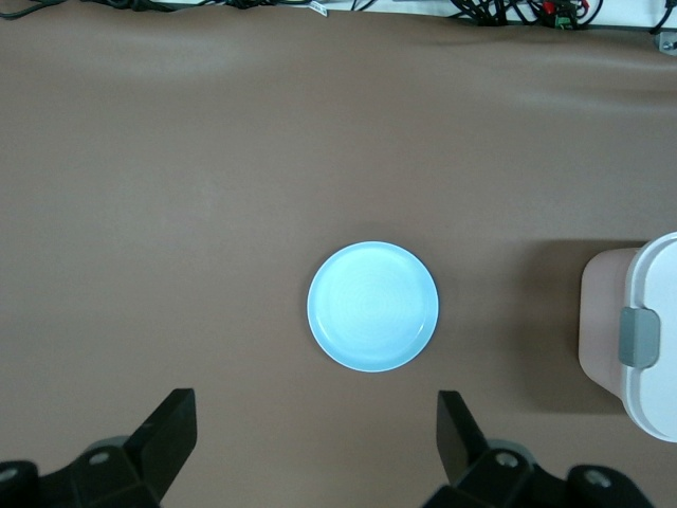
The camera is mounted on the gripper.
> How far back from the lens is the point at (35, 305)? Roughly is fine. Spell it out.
Fifty-nine centimetres
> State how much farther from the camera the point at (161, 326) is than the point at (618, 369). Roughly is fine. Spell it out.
Twelve centimetres
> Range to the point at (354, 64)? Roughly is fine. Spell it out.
Fifty-nine centimetres
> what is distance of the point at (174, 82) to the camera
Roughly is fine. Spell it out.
Fifty-nine centimetres
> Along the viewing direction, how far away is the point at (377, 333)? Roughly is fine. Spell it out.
Fifty-nine centimetres
